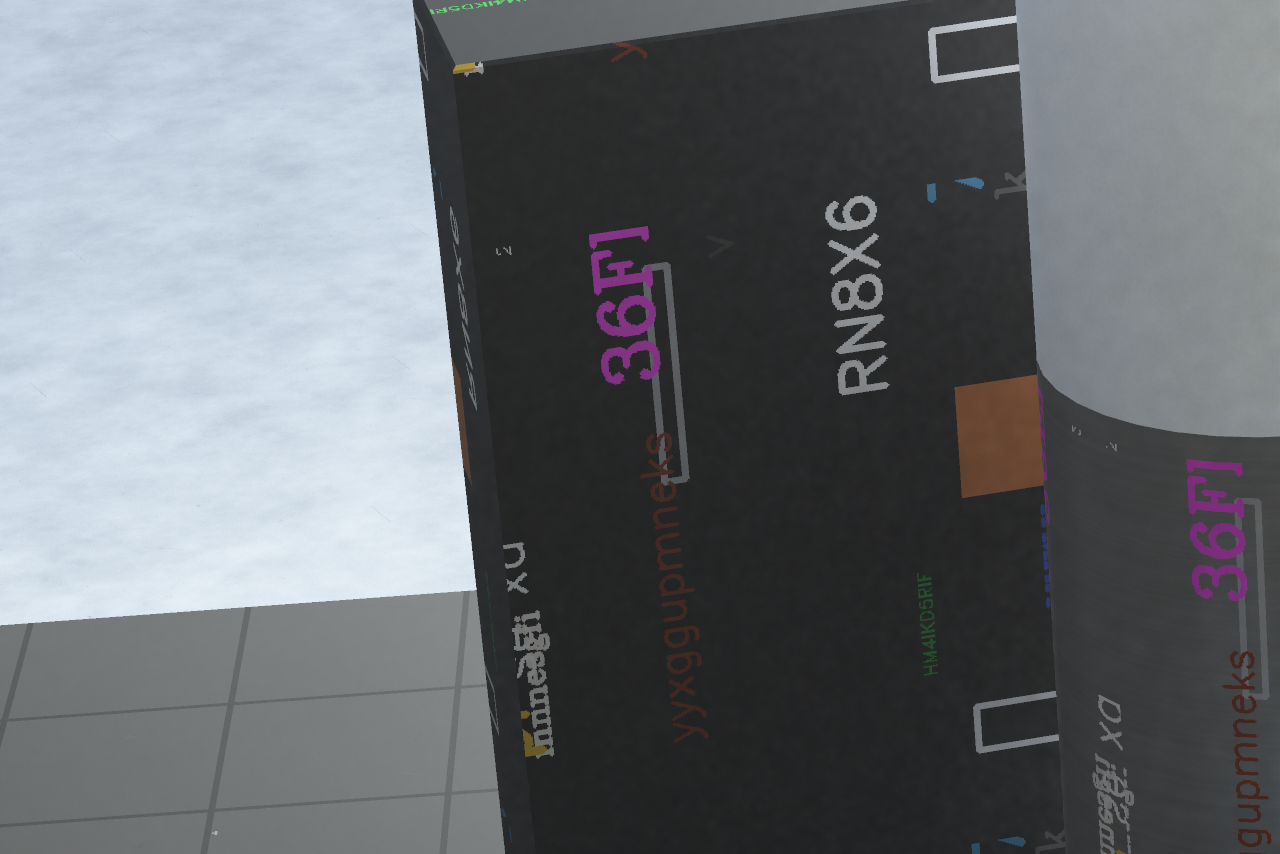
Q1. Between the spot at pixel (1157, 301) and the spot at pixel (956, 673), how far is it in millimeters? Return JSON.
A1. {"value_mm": 168}

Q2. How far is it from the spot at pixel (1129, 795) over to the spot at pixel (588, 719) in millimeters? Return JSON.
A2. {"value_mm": 136}

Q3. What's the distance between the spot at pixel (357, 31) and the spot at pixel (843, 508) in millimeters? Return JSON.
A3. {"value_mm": 2623}

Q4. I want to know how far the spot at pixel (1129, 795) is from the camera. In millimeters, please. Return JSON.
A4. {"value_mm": 960}

